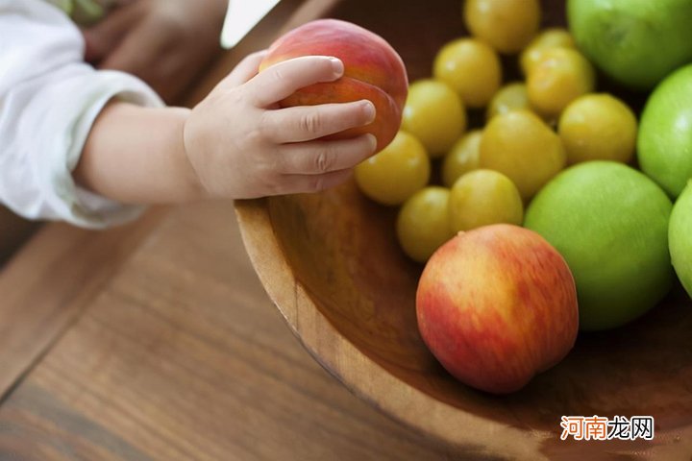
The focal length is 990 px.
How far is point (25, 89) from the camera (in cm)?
48.2
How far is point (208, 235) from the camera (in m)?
0.512
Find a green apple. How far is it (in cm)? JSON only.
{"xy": [608, 238], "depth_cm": 42.1}
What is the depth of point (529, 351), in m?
0.381
